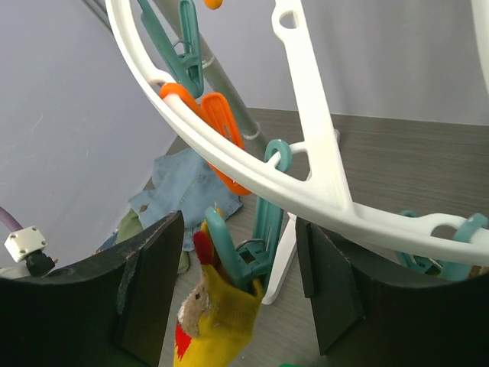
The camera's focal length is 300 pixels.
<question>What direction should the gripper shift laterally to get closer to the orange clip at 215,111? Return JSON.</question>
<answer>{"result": "left"}</answer>
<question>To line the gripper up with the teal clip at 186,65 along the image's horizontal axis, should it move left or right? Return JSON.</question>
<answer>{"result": "left"}</answer>
